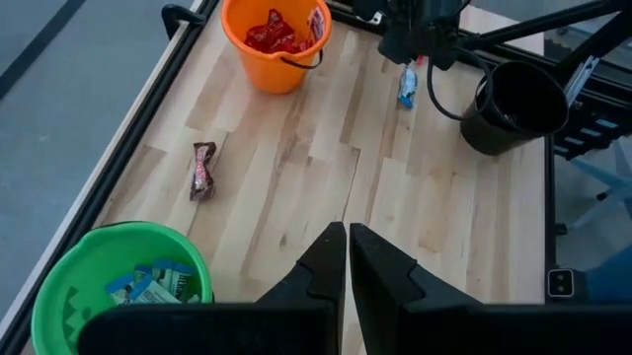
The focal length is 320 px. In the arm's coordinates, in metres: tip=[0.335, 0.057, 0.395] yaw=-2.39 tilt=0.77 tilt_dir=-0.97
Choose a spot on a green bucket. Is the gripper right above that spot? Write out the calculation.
Green bucket: at (121, 246)
Where the gripper would land: (289, 300)
Error right in the image ≈ -0.205 m
Error up in the image ≈ 0.053 m
Image right, in the arm's axes = (cos(yaw), sin(yaw)) = (cos(-2.39), sin(-2.39)) = (-0.731, -0.683)
Image up, in the arm's axes = (-sin(yaw), cos(yaw)) = (0.683, -0.731)
Move = error right × image right + error up × image up = -0.205 × (-0.731, -0.683) + 0.053 × (0.683, -0.731) = (0.186, 0.101) m
New position = tip + move = (0.335, 0.057) + (0.186, 0.101) = (0.521, 0.158) m
Distance to move = √(0.186² + 0.101²) = 0.212 m
Lined up (within 0.02 m)? 0.212 ≥ 0.02, so no
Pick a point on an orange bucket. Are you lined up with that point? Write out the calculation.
Orange bucket: at (275, 70)
Where the gripper would land: (289, 300)
Error right in the image ≈ -0.039 m
Error up in the image ≈ 0.329 m
Image right, in the arm's axes = (cos(yaw), sin(yaw)) = (cos(-2.39), sin(-2.39)) = (-0.731, -0.683)
Image up, in the arm's axes = (-sin(yaw), cos(yaw)) = (0.683, -0.731)
Move = error right × image right + error up × image up = -0.039 × (-0.731, -0.683) + 0.329 × (0.683, -0.731) = (0.253, -0.214) m
New position = tip + move = (0.335, 0.057) + (0.253, -0.214) = (0.588, -0.157) m
Distance to move = √(0.253² + (-0.214)²) = 0.331 m
Lined up (within 0.02 m)? 0.331 ≥ 0.02, so no
